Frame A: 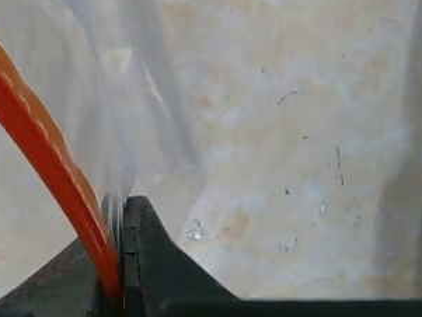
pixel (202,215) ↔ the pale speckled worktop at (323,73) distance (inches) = 4.6
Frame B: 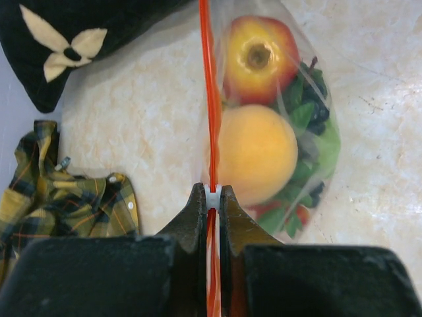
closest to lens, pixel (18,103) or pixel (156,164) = pixel (156,164)
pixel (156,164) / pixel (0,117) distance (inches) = 13.6
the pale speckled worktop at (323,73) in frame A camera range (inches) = 13.8
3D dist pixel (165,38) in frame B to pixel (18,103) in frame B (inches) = 13.6
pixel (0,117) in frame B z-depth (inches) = 20.1
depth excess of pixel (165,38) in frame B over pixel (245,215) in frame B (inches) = 14.7
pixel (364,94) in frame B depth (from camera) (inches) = 12.8
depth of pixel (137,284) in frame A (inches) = 3.5
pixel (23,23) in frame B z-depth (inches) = 16.0
